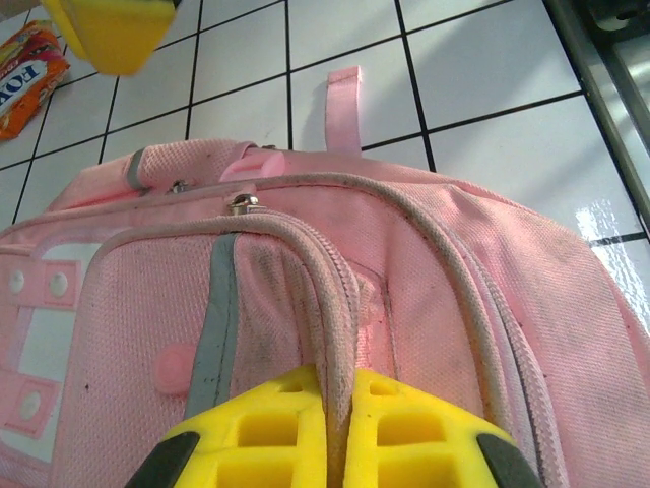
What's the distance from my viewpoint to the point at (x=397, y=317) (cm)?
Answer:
about 11 cm
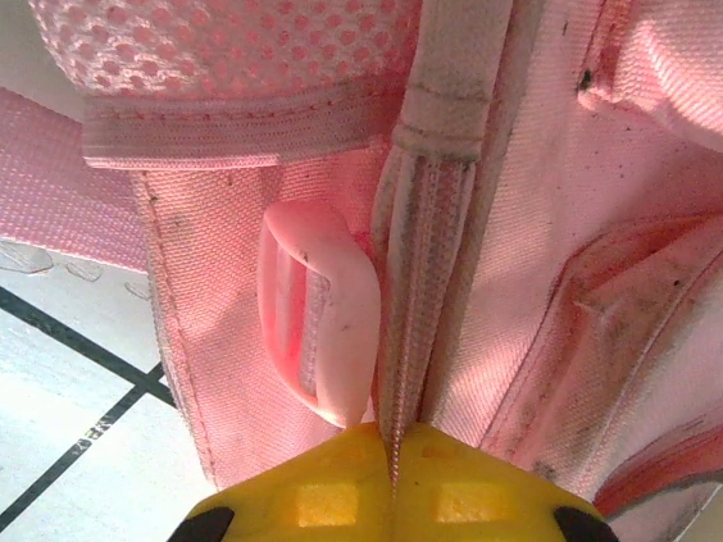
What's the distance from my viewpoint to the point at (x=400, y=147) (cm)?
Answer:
about 8 cm
